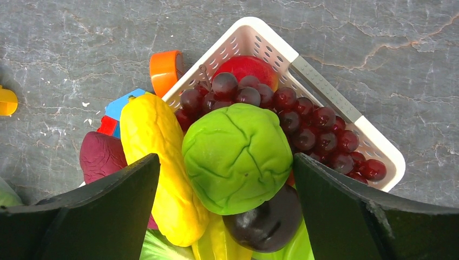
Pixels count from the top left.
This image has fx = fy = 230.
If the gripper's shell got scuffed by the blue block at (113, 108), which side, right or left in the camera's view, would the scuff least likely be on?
Right.
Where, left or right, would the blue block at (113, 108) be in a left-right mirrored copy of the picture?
Right.
